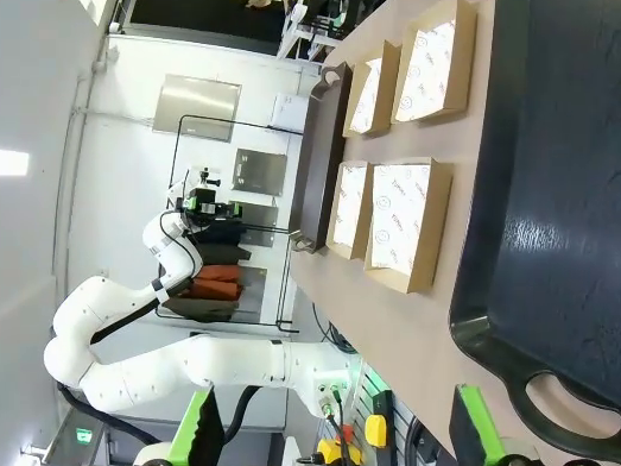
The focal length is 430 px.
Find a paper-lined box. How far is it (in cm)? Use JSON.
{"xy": [352, 178], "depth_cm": 67.6}
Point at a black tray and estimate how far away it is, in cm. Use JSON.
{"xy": [581, 270], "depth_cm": 25.4}
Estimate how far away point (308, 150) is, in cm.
103.9
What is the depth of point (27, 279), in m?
3.060
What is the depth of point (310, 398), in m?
0.994
